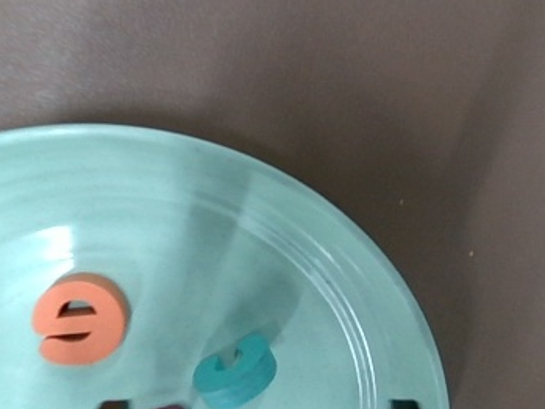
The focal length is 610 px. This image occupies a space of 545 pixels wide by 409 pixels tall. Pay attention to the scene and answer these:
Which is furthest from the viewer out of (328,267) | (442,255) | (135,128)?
(442,255)

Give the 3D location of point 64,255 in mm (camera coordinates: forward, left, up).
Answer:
(170, 57, -14)

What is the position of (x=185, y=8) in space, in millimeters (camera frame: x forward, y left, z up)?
(167, 24, 54)

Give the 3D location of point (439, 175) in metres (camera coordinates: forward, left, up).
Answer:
(0.185, -0.052, 0.009)

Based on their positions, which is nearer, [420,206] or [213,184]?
[213,184]

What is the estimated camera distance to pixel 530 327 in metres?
0.199

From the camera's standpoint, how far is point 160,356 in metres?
0.181

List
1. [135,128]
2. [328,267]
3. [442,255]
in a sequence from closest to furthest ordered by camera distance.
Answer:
[135,128] → [328,267] → [442,255]

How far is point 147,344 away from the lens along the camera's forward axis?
0.180 meters

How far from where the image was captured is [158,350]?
18.1cm

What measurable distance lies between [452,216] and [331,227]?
0.164 feet

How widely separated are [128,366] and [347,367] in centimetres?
6.5

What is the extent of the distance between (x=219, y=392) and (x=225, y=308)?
0.024m

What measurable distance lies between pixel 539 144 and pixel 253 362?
0.362 feet

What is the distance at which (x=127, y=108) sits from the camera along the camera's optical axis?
17.1 cm

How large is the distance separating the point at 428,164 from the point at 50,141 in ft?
0.352

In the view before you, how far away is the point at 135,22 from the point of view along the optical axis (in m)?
0.166

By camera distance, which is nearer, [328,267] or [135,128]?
[135,128]

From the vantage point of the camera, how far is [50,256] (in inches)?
6.67

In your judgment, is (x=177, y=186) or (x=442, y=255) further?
(x=442, y=255)

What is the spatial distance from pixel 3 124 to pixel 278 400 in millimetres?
113

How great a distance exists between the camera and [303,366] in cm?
18.4

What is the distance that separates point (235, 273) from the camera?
0.175 meters
